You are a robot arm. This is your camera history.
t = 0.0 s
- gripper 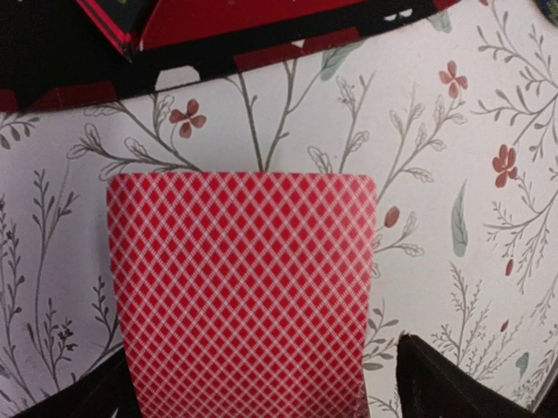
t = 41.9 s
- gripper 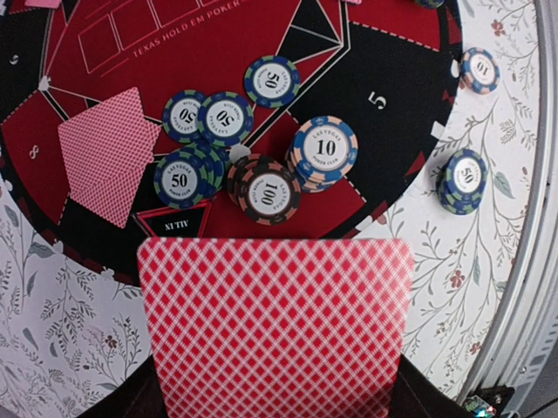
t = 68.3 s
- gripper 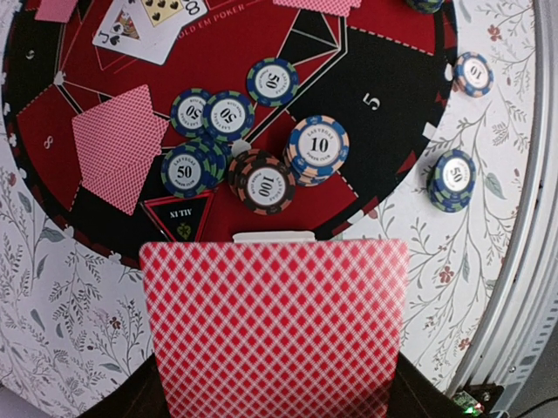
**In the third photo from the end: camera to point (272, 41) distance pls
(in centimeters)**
8.9 cm

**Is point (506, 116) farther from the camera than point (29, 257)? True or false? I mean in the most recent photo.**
false

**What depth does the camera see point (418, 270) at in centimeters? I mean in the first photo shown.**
10.8 cm

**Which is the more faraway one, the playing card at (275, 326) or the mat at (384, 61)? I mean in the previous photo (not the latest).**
the mat

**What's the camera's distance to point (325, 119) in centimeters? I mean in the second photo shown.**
17.5 cm

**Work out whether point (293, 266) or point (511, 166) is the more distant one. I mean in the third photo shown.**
point (511, 166)

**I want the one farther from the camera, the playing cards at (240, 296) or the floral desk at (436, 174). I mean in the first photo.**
the floral desk

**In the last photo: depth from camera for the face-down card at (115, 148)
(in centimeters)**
22.9 cm

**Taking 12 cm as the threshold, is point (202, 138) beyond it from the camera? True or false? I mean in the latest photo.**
true

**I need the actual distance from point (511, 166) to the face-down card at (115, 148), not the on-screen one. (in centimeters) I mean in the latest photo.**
35.9 cm

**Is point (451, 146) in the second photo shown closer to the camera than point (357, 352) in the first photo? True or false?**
false

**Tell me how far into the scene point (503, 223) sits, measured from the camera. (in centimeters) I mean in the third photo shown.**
22.5 cm

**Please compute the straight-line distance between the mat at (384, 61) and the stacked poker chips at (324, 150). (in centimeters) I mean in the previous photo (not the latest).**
9.3 cm

